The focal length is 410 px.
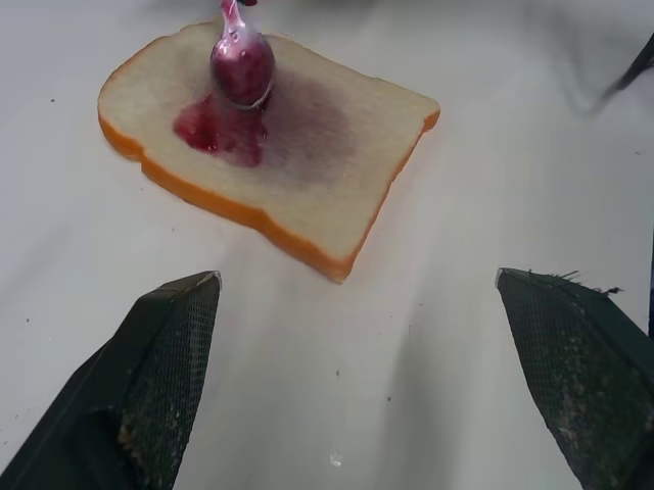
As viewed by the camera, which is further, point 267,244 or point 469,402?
point 267,244

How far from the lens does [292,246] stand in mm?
150

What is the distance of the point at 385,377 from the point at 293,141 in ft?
0.33

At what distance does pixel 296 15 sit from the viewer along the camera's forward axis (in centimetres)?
23.5

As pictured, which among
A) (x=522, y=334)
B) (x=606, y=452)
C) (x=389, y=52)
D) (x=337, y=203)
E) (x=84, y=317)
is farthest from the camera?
(x=389, y=52)

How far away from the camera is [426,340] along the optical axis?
5.66 inches

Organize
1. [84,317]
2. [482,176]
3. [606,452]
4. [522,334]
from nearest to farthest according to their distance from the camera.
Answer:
1. [606,452]
2. [522,334]
3. [84,317]
4. [482,176]

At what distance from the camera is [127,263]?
0.14 meters

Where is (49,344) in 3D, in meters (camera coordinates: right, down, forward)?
(-0.089, 0.031, 0.128)

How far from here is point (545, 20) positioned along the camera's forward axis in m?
0.27

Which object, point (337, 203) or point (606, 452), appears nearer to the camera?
point (606, 452)

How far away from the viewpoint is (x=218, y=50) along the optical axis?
0.16m

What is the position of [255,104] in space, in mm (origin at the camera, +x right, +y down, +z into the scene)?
(-31, -62, 174)

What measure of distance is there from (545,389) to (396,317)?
6.7 centimetres

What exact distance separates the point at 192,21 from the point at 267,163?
120 millimetres

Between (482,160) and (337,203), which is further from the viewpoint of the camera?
(482,160)

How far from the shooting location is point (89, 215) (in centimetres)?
15.3

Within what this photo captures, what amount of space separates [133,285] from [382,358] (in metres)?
0.09

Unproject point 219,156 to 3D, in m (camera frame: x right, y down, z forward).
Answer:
(-0.043, -0.036, 0.161)

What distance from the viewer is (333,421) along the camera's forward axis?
0.13 meters

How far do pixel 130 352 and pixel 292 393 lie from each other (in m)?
0.07

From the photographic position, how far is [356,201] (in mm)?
159

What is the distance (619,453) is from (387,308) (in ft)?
0.29
